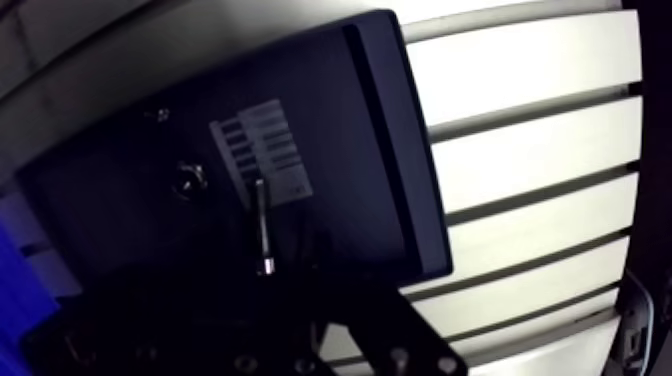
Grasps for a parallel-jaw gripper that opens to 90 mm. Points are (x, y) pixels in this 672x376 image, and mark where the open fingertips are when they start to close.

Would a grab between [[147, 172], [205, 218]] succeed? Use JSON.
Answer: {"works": false, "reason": "slips"}

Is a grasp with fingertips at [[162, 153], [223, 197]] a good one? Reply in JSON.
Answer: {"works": true}

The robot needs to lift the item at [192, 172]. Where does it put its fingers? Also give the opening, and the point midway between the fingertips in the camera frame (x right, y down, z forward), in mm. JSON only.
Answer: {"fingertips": [[164, 149], [222, 200]], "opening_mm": 39, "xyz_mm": [-68, -12, 180]}

